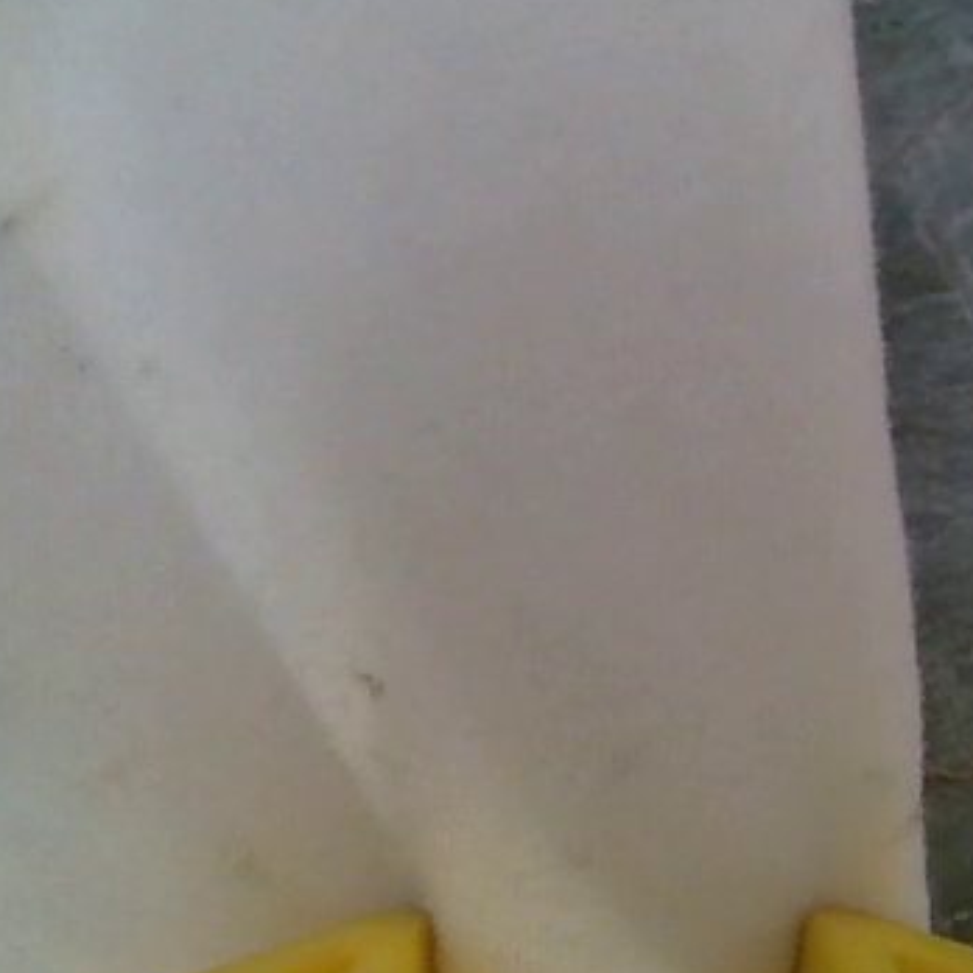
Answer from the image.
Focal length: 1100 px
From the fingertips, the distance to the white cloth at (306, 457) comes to 5.0 centimetres.
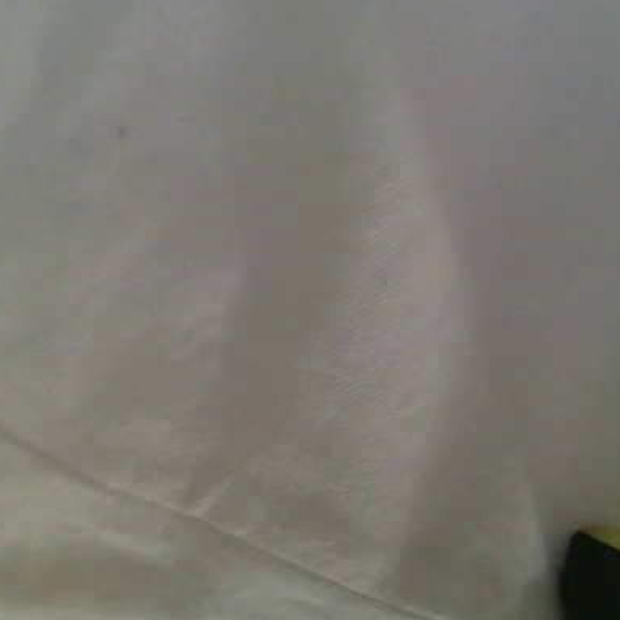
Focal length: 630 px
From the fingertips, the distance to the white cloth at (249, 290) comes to 4.1 centimetres.
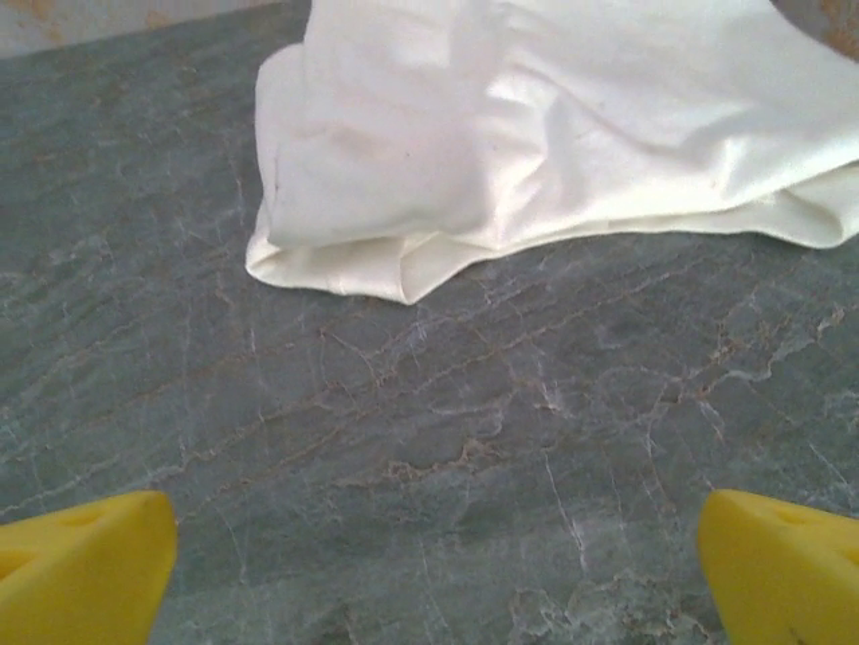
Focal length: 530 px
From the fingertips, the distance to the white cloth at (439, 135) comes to 15.9 centimetres.
